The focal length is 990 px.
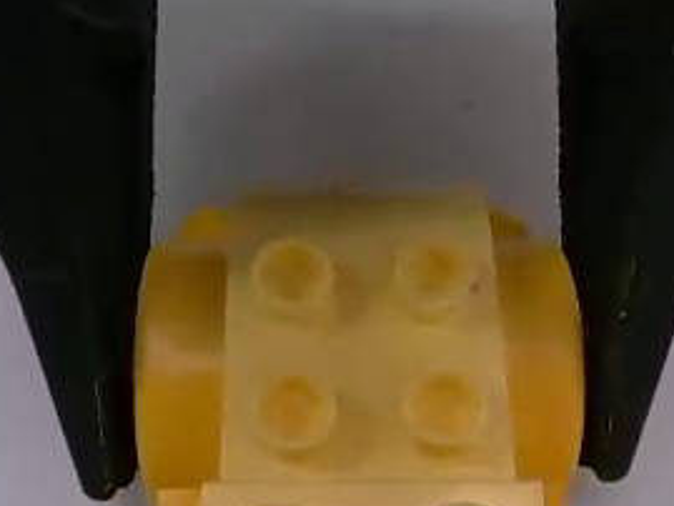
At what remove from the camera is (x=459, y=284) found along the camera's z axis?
10.9 cm

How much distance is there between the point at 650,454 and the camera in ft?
0.471

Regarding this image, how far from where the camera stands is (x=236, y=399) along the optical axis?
4.13 inches

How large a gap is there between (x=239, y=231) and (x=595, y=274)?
4.3 centimetres

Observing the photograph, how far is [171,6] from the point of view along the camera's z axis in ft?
0.606

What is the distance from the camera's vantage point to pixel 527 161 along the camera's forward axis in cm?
16.9

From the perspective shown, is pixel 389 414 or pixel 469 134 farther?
pixel 469 134

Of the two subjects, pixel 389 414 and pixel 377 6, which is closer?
pixel 389 414

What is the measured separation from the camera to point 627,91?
0.367 feet

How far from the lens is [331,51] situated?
0.180m

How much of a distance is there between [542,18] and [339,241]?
0.297 ft

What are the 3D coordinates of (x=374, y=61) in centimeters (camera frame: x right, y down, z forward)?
(0.7, -3.4, 17.9)

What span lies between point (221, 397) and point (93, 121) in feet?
0.112

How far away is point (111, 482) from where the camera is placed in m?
0.125

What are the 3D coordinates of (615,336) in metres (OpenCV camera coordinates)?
(0.033, 0.010, 0.115)

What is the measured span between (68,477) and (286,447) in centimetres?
5.5

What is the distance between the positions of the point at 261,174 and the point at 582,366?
2.81 inches

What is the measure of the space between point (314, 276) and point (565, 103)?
1.90 inches

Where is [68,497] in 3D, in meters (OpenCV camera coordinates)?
(-0.038, 0.035, 0.139)

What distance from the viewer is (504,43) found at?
182mm
